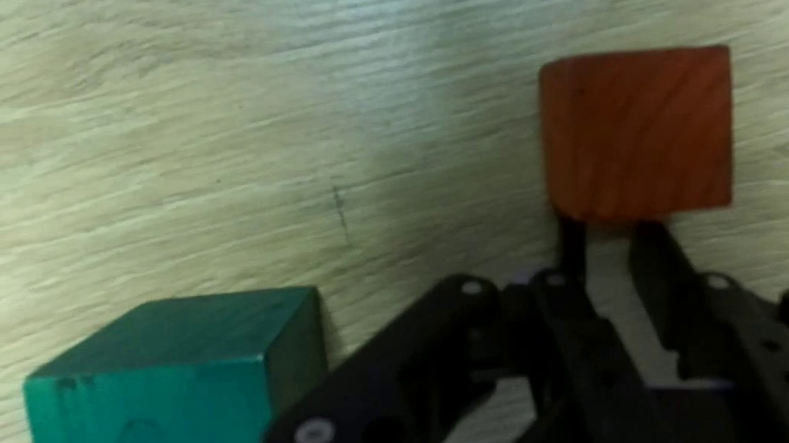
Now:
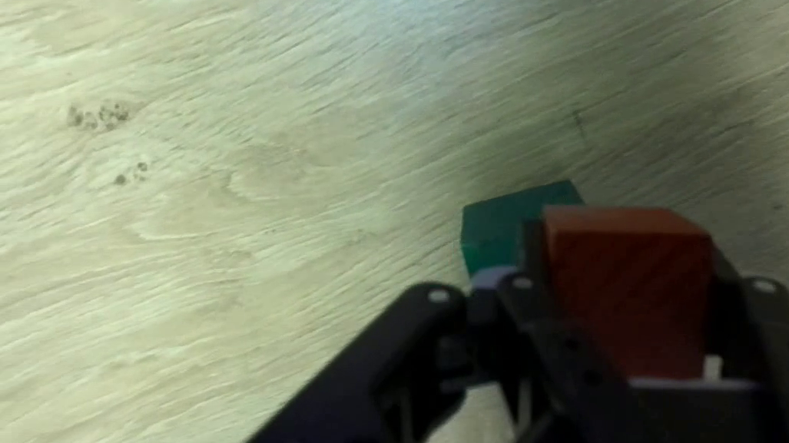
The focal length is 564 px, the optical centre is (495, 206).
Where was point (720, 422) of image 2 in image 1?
on the gripper
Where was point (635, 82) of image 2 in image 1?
[429, 160]
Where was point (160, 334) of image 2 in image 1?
out of view
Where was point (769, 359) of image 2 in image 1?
on the gripper
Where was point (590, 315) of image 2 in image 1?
moved
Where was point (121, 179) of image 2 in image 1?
out of view
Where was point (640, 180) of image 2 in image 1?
hidden
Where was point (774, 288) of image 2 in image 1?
on the gripper
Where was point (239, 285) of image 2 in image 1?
out of view
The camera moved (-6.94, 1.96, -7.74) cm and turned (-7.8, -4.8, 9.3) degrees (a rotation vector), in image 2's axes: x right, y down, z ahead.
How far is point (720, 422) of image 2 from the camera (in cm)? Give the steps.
Same point in image 1: it moves with the camera, so can't triangulate
Depth ~ 8.8 cm
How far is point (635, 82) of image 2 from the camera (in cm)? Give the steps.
Same point in image 1: (429, 160)
Lens distortion: small
With the camera's turn undone = (429, 160) rotated by (7.8, 4.8, -9.3) degrees = (463, 90)
Parallax in x = 463 - 635 = -172 px
Pixels from centre = 463 - 495 = -32 px
Depth = (focal length * move right - pixels from centre * move ahead) / parallax = (564 * (-6.94) - (-32) * (-7.74)) / (-172) = (-3914.16 - 247.68) / (-172) = -4161.84 / (-172) = 24.2 cm
